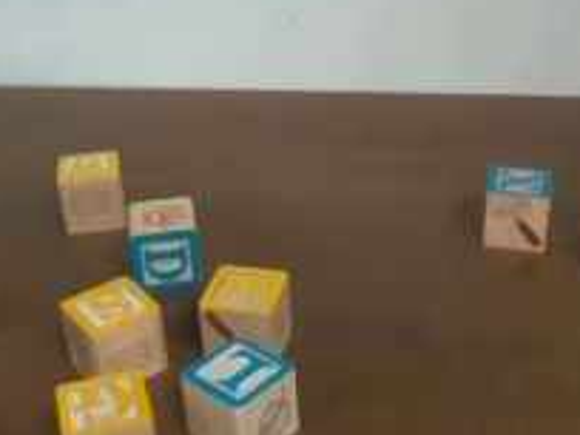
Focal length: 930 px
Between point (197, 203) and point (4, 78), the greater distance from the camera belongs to point (4, 78).
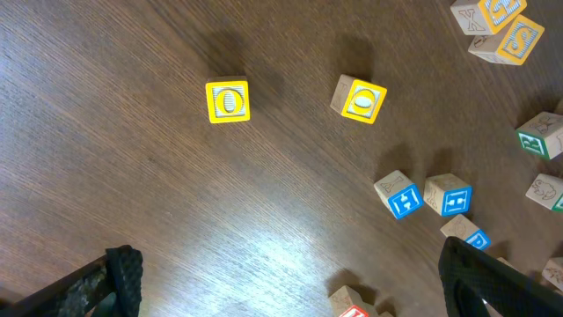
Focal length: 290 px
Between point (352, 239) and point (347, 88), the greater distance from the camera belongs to point (352, 239).
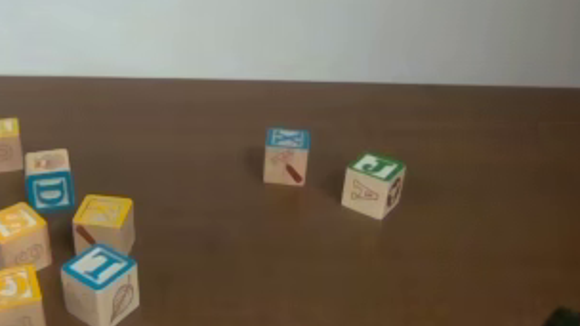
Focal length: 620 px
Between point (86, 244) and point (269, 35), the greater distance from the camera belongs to point (269, 35).
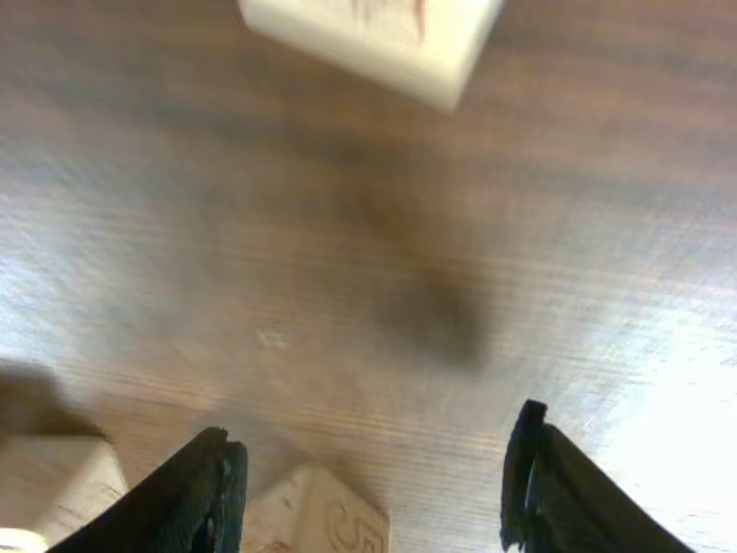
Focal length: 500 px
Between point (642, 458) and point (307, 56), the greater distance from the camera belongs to point (642, 458).
